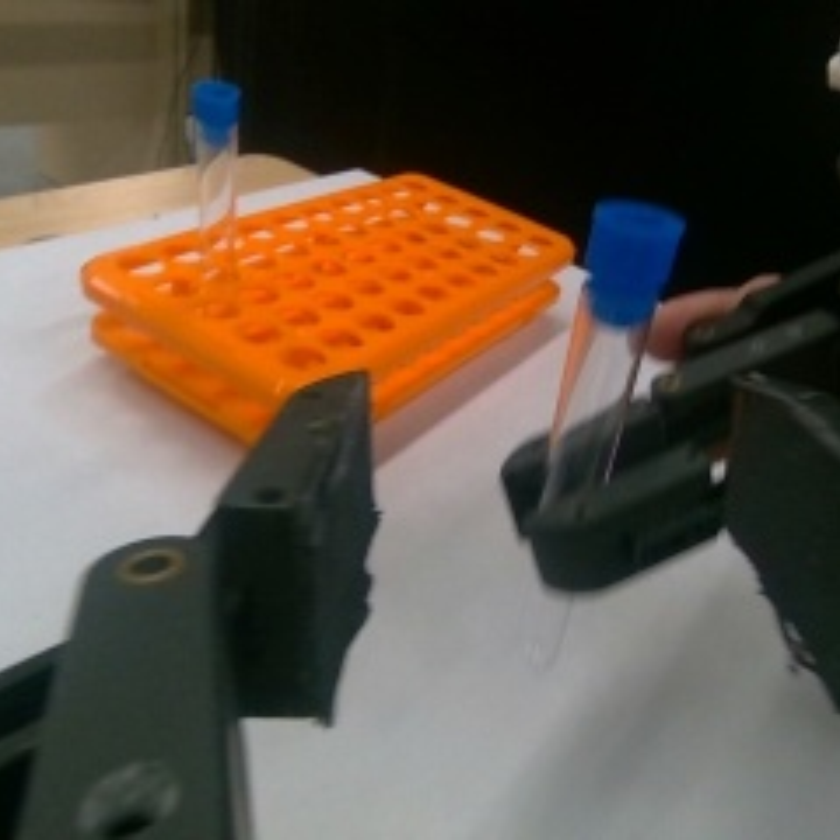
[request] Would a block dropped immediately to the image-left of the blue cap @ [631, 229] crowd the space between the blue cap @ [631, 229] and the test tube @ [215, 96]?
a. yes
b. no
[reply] a
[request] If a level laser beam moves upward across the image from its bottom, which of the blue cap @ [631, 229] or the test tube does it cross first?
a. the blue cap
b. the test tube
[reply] a
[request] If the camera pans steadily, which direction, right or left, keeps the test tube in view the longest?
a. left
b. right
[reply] a
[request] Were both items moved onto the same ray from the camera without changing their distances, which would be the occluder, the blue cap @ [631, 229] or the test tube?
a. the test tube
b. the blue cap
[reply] b
